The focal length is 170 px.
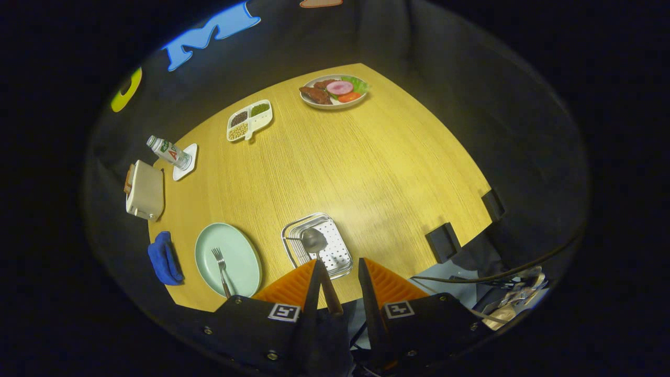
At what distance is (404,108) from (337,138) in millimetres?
234

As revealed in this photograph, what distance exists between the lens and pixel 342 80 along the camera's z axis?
42.2cm

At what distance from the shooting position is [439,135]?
36.2 centimetres

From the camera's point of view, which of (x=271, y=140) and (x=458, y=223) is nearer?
(x=458, y=223)

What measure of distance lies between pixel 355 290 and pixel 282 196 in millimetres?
255

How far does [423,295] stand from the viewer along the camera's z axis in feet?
0.244

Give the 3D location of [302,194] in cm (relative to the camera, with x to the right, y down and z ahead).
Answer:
(-7.3, 0.5, 32.8)

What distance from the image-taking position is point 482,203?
27.9 centimetres

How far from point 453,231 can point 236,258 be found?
1.451 feet

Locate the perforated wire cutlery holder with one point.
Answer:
[335, 247]

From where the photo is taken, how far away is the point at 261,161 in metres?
0.370

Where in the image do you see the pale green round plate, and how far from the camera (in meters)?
(227, 259), 0.288 meters

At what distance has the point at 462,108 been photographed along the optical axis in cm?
35.1

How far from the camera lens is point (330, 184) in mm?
329

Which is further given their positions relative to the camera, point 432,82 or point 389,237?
point 432,82

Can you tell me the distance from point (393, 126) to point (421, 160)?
0.405ft

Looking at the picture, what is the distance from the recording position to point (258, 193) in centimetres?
34.4

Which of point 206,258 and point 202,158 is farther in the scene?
point 202,158

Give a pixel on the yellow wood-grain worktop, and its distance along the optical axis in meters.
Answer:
(366, 167), 0.336 meters

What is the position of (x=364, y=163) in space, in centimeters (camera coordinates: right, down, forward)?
(5.1, -6.8, 34.0)
